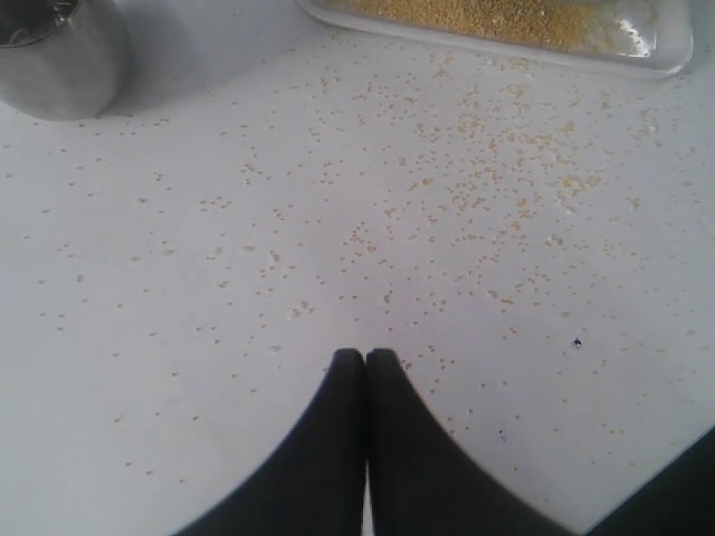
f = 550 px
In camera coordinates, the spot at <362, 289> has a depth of 30 centimeters.
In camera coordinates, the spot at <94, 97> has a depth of 28 centimeters.
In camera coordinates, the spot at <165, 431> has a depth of 26 centimeters.
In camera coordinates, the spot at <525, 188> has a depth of 32 centimeters.
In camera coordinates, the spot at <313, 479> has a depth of 7 centimeters.
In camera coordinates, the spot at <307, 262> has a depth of 30 centimeters.
